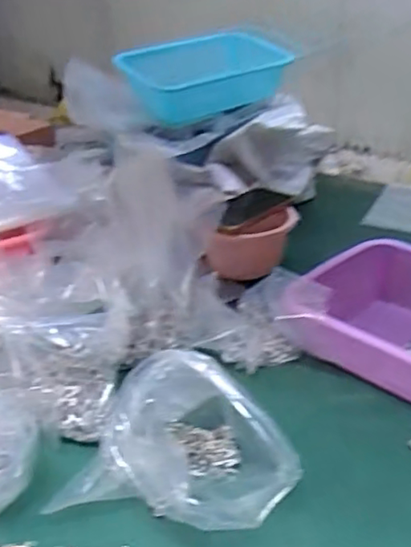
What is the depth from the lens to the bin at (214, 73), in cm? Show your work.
Edge pixels: (130, 89), (295, 58)
Actual size parallel to the image plane ≈ 27.2 cm
Apparent size = √((295 - 130)² + (89 - 58)²) = 168 px
Focal length ≈ 610 px
Depth = focal length × actual size / apparent size = 610 × 27.2 / 168 = 98.8 cm
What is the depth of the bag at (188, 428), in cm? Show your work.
Edge pixels: (65, 484), (296, 484)
Actual size parallel to the image plane ≈ 20.5 cm
Apparent size = 296 - 65 = 231 px
Depth = focal length × actual size / apparent size = 610 × 20.5 / 231 = 54.1 cm
